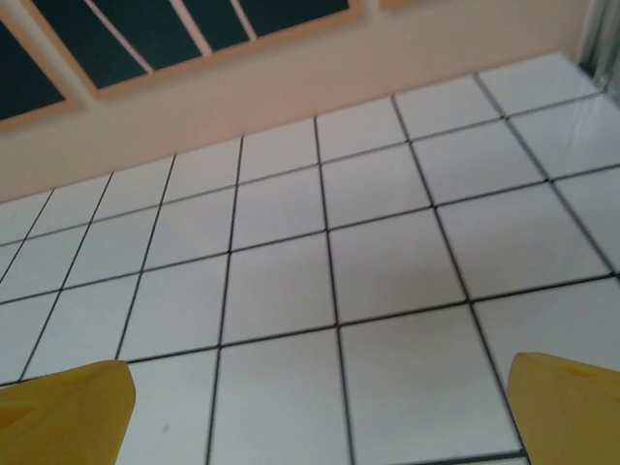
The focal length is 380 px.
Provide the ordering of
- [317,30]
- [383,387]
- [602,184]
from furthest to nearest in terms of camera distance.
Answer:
[317,30] → [602,184] → [383,387]

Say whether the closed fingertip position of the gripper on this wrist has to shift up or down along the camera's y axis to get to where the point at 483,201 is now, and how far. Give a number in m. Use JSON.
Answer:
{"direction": "up", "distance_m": 0.065}

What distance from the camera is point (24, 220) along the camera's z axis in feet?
1.730

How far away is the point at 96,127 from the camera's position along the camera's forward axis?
1.612ft

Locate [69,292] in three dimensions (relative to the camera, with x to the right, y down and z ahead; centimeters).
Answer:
(-25.9, 6.0, 40.8)

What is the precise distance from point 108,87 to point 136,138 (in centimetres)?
7.2

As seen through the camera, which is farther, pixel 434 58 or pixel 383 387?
pixel 434 58

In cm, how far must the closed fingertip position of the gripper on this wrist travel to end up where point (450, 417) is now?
18.6

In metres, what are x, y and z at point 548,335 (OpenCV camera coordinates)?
(0.159, 0.066, 0.253)

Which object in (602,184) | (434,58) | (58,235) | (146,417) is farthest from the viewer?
(58,235)

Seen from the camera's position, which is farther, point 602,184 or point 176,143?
point 176,143

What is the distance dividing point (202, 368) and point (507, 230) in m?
0.272

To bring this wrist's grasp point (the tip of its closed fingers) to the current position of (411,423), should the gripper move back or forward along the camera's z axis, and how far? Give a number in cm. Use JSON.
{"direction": "forward", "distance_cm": 14.9}

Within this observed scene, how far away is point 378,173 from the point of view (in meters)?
0.395

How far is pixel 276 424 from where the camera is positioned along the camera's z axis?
263 millimetres

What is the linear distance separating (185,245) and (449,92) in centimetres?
35.1

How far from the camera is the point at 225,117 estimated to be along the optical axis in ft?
1.611

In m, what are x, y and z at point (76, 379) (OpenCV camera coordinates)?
(-0.049, 0.030, 0.079)

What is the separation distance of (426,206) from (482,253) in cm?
6.9

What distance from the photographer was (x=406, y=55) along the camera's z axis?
44.4cm

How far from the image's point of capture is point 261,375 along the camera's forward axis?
0.290 m

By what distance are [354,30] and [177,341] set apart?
0.369m

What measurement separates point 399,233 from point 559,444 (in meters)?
0.271

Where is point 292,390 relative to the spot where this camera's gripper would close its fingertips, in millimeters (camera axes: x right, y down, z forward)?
(-15, 77, 183)

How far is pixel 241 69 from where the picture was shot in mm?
445

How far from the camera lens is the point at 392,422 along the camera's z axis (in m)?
0.245

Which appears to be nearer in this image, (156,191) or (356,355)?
(356,355)
